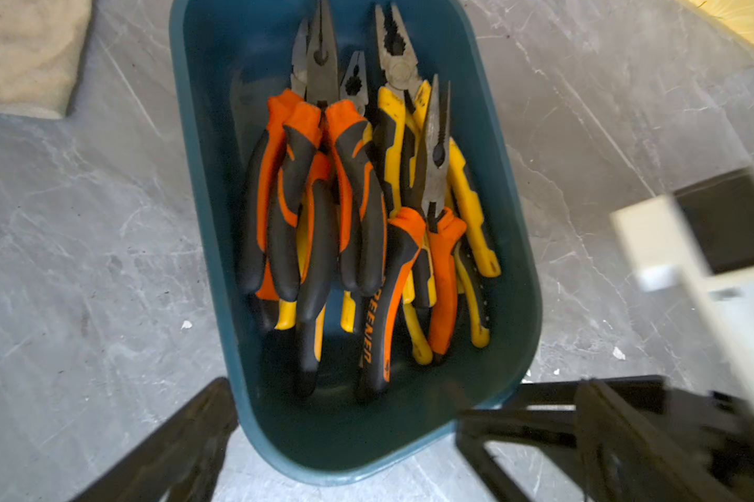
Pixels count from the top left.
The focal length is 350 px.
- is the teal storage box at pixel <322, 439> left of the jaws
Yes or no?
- Yes
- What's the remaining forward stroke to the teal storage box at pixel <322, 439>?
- 3.8 centimetres from the fingertips.
